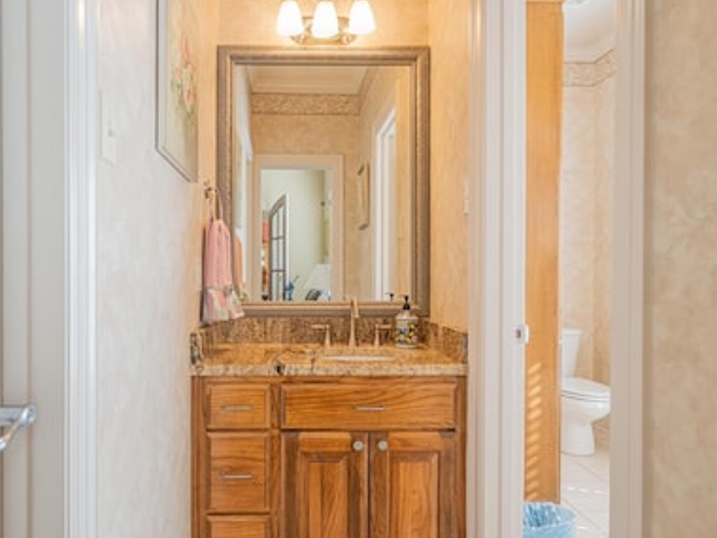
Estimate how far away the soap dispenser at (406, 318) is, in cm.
235.5
